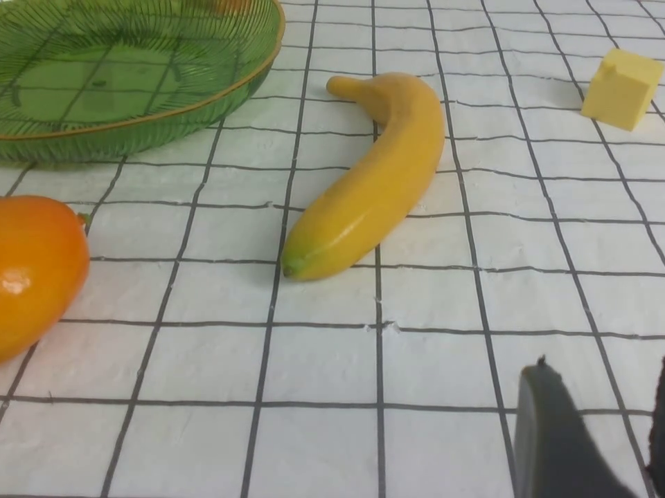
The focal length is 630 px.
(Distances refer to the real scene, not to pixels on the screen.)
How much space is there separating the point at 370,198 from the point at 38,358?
0.16 meters

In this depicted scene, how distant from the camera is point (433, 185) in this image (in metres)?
0.36

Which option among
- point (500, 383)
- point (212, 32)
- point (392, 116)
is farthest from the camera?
point (212, 32)

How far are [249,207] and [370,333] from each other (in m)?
0.11

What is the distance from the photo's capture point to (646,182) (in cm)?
35.8

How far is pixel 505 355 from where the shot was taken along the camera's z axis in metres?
0.27

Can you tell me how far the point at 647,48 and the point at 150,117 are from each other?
38.4cm

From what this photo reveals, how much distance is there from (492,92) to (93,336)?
0.30 metres

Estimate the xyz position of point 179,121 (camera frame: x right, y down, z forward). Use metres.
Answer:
(-0.085, -0.071, 0.358)

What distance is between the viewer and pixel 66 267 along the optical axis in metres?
0.26

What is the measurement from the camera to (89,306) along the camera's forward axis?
0.29 metres

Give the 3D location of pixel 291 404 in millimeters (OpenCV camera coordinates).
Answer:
(-16, 62, 248)

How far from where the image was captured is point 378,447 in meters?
0.23

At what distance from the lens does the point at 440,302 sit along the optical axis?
0.29 meters

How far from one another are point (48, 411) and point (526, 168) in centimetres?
27.8

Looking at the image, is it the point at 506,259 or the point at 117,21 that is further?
the point at 117,21

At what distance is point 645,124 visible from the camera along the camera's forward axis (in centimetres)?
40.5

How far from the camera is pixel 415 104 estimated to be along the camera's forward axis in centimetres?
36.0

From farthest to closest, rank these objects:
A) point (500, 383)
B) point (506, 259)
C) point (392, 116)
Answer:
1. point (392, 116)
2. point (506, 259)
3. point (500, 383)

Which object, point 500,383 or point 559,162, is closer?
point 500,383

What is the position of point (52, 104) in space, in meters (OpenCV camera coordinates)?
(-0.181, -0.093, 0.419)

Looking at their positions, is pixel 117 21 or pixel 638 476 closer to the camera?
pixel 638 476

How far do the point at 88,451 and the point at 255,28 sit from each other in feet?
1.09
